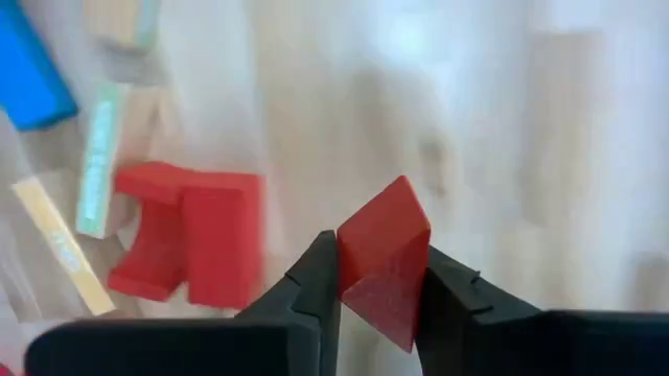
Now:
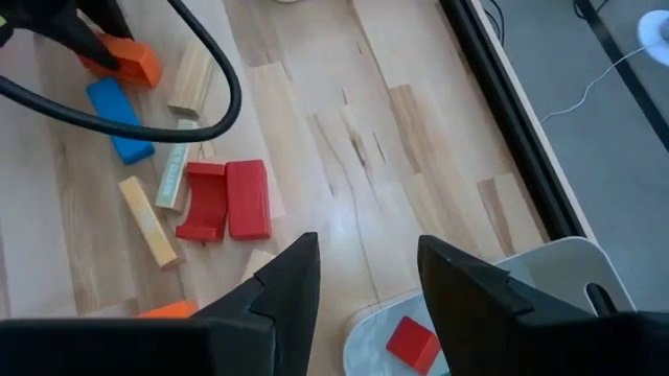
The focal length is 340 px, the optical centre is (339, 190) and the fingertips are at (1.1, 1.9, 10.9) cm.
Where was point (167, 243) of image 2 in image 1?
[102, 289]
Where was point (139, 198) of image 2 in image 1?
[49, 216]
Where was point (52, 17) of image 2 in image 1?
out of view
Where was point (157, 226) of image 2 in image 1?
[84, 264]
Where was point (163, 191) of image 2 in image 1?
[85, 212]
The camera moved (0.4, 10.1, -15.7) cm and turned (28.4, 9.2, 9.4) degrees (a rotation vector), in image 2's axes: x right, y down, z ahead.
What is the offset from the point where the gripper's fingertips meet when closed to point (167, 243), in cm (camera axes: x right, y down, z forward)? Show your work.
In image 1: (102, 289)
Lens distortion: small
Corrected for the turn = (102, 289) rotated by (-28.4, -9.2, -9.4) degrees = (-78, 654)
Parallax in y = 654 - 243 = 411 px
Pixels from centre = 654 - 190 = 464 px
Depth = (focal length · move down - pixels from centre · move ahead) / parallax = (340 · 10.1 - 464 · (-15.7)) / 411 = (3434 - (-7284.8)) / 411 = 10718.8 / 411 = 26.1 cm
Right of the camera ≈ -13.4 cm
Down from the camera ≈ 4.1 cm
Offset = (right, down, depth) - fingertips = (-13.4, 4.1, 26.1) - (1.1, 1.9, 10.9) = (-14.5, 2.2, 15.2) cm
Between the fingers? no
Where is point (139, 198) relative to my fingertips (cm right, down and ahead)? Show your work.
In image 1: (49, 216)
Lens distortion: small
Corrected for the turn = (49, 216) rotated by (-28.4, -9.2, -9.4) degrees = (-134, 521)
Parallax in y = 521 - 198 = 323 px
Pixels from centre = 521 - 190 = 331 px
Depth = (focal length · move down - pixels from centre · move ahead) / parallax = (340 · 10.1 - 331 · (-15.7)) / 323 = (3434 - (-5196.7)) / 323 = 8630.7 / 323 = 26.7 cm
Right of the camera ≈ -15.9 cm
Down from the camera ≈ 0.7 cm
Offset = (right, down, depth) - fingertips = (-15.9, 0.7, 26.7) - (1.1, 1.9, 10.9) = (-17.0, -1.2, 15.8) cm
Between the fingers? no
